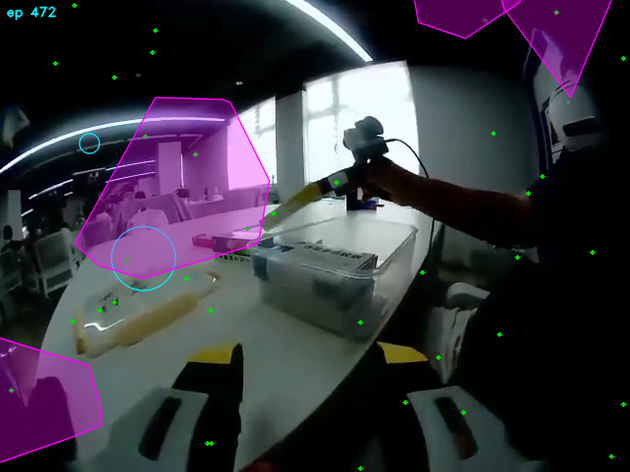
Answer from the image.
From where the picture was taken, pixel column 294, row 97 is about 2.70 meters away.
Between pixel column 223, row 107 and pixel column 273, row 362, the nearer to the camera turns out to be pixel column 273, row 362.
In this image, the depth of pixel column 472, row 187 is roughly 1.69 meters.
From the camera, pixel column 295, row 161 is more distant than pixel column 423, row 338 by 2.78 meters.
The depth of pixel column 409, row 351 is 0.09 meters.
